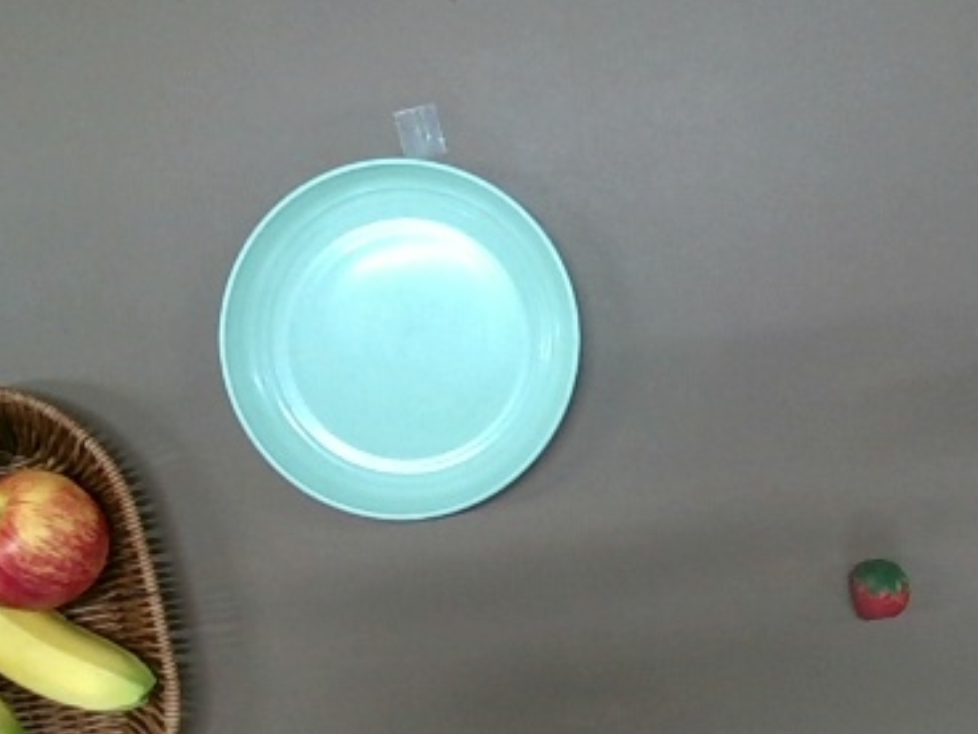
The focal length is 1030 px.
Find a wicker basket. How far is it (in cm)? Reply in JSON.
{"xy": [80, 457], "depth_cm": 57.2}
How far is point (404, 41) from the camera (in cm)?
57.8
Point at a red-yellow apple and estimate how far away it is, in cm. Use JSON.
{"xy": [25, 539], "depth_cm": 52.7}
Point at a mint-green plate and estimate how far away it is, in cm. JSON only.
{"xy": [398, 337], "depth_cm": 58.1}
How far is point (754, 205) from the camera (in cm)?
57.5
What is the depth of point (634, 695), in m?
0.594
